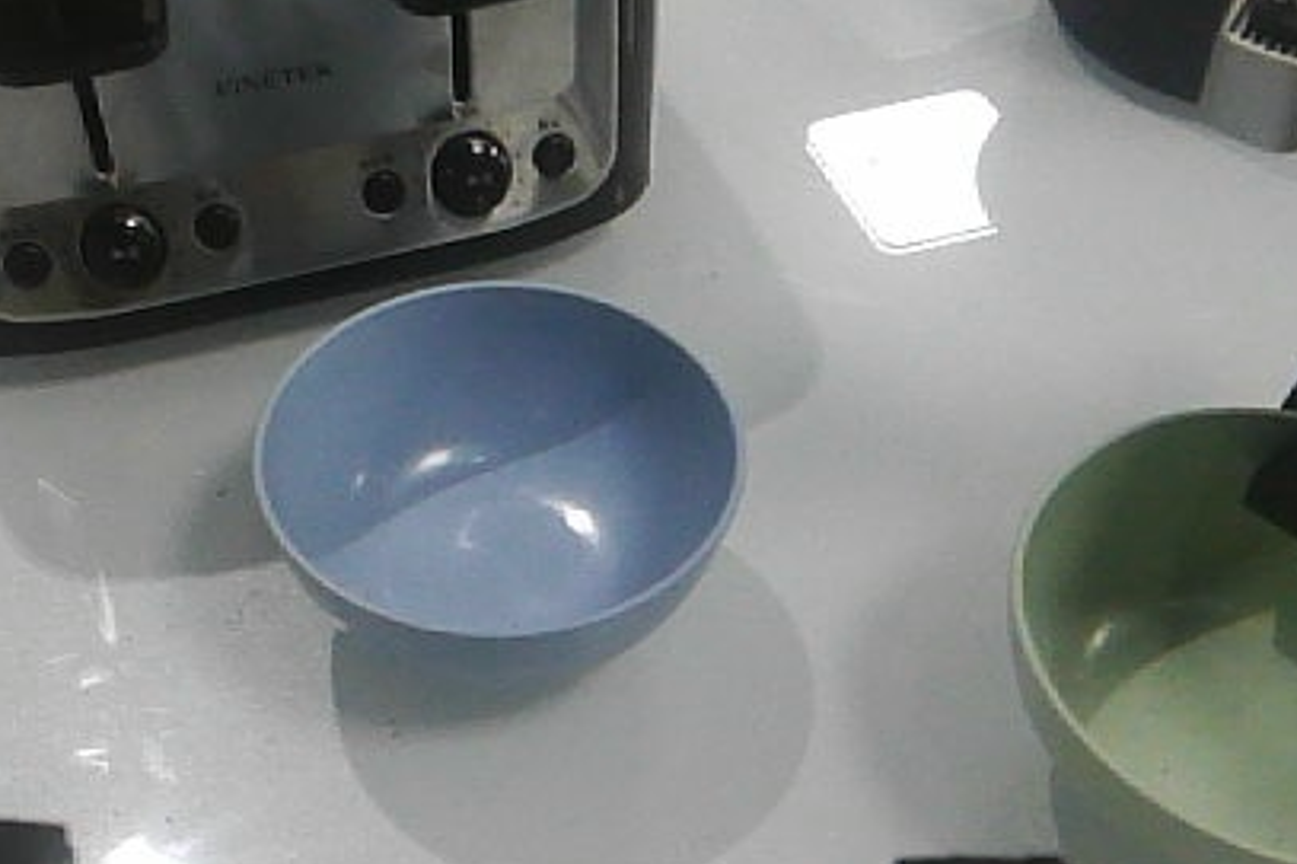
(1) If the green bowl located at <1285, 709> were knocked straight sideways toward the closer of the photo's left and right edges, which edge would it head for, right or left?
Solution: right
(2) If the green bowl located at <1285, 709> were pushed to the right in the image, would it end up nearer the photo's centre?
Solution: no
